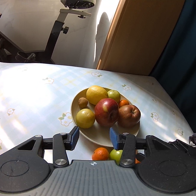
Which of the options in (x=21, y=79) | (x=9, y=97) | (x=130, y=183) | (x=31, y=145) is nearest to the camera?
(x=130, y=183)

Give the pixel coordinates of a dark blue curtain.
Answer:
[194,45]

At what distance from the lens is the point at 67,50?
999 mm

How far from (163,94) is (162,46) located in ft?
0.862

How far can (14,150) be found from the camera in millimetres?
59

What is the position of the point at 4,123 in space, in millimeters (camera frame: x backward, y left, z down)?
(-206, 235, 61)

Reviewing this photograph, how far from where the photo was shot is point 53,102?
0.986 feet

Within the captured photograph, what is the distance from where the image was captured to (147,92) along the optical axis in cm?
48.4

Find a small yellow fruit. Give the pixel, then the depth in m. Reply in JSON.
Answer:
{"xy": [85, 118], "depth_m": 0.247}

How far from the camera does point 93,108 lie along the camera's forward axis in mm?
323

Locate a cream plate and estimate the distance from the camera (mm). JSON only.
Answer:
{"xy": [96, 134], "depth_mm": 267}

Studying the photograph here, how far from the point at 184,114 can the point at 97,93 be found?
53.7cm

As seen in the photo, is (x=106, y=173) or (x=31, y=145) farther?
(x=31, y=145)

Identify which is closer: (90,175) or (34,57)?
(90,175)

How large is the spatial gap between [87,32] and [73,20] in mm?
171

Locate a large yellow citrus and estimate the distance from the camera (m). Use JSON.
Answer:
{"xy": [97, 94], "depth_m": 0.297}

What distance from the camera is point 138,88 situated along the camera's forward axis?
485 mm

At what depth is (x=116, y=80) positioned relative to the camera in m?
0.474

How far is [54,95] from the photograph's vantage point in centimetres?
32.2

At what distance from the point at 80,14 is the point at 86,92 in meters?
0.573

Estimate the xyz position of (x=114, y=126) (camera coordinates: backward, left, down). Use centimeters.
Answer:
(-29.8, -4.4, 7.7)
